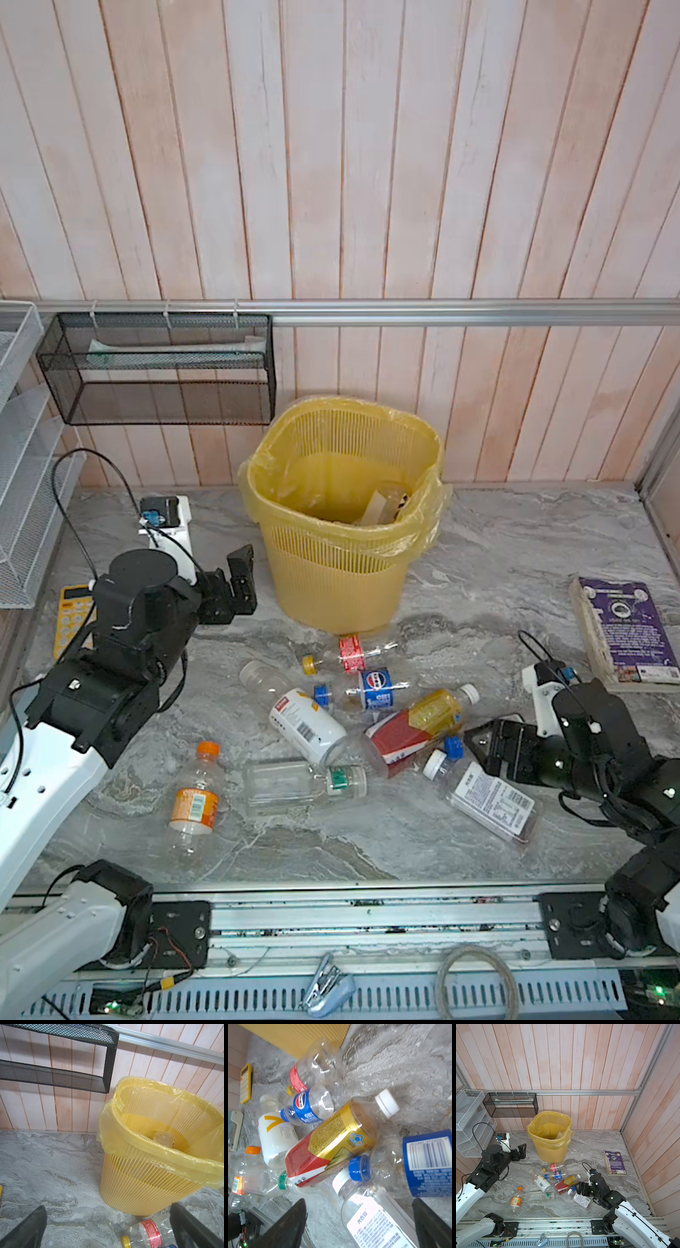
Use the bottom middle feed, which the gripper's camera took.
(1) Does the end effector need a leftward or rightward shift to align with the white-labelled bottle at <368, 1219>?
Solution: right
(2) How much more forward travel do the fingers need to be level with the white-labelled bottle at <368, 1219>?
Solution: 1.5 inches
